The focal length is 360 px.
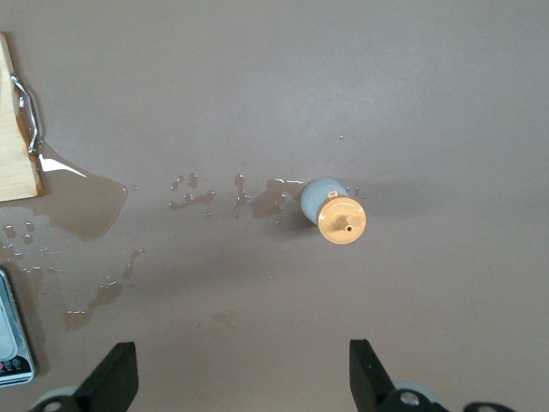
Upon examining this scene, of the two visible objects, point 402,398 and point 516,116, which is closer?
point 402,398

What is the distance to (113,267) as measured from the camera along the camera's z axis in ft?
1.886

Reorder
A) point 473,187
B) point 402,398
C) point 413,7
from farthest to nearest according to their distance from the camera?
point 473,187
point 413,7
point 402,398

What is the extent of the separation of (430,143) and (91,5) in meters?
0.532

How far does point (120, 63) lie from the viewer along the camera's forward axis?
1.726 feet

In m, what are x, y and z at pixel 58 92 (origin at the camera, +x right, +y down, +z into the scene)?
(-0.322, -0.170, 0.532)

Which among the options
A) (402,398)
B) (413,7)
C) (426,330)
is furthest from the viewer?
(426,330)

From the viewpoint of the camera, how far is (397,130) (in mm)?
541

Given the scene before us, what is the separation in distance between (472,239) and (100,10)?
25.77 inches

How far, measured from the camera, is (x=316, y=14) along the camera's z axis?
51.6cm

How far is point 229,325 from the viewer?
59.0 cm

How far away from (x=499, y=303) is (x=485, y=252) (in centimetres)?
9.0

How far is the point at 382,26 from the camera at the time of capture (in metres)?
0.519

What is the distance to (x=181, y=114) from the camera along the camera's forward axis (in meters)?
0.538

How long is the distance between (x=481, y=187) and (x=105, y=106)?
0.583 meters

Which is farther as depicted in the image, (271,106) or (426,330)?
(426,330)

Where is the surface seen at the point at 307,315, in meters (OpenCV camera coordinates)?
(0.054, 0.179, 0.587)

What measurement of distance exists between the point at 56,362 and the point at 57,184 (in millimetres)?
308

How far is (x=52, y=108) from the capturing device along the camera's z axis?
536mm

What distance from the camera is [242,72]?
1.733 ft

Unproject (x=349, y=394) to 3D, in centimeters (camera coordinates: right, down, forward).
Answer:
(12.8, 32.3, 60.9)

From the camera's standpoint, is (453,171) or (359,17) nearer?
(359,17)

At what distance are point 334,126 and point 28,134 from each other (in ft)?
1.496
